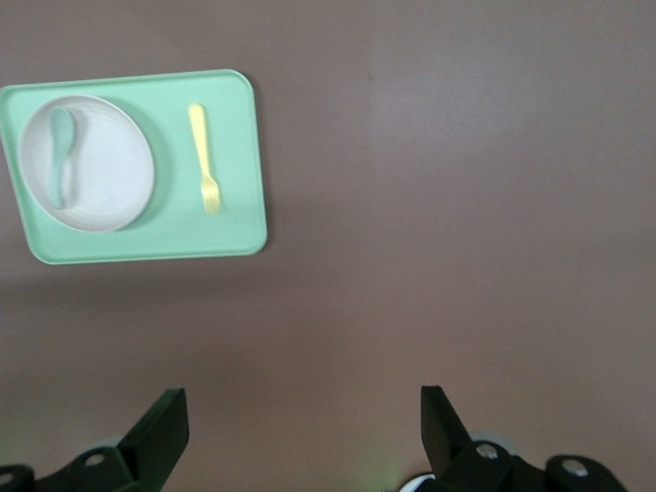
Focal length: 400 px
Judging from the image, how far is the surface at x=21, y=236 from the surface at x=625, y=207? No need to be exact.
925 mm.
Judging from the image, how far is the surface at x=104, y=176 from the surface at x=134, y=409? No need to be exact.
403 mm.
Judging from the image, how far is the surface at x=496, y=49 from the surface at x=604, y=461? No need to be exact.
692 mm.
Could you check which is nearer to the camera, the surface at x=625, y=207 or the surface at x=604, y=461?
The surface at x=625, y=207.
